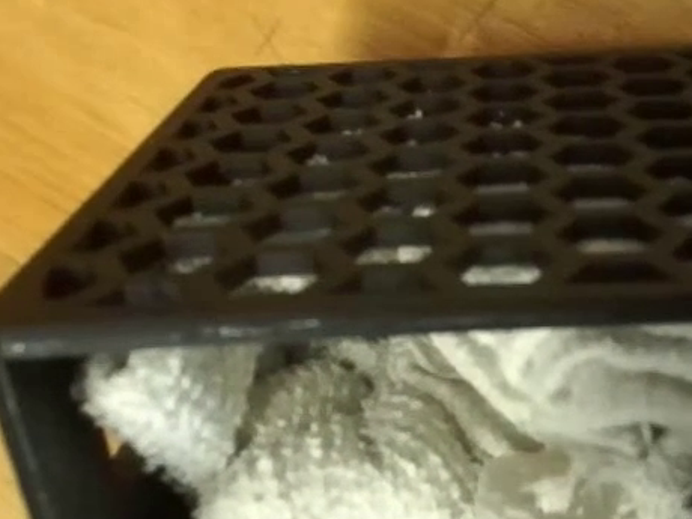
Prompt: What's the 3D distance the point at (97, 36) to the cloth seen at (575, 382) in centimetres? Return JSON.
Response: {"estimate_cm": 24.9}

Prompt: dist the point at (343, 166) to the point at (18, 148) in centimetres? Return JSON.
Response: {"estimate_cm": 23.2}

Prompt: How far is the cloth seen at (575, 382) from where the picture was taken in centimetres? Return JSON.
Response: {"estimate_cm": 15.8}

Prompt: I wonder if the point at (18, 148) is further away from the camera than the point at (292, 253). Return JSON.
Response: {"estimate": true}

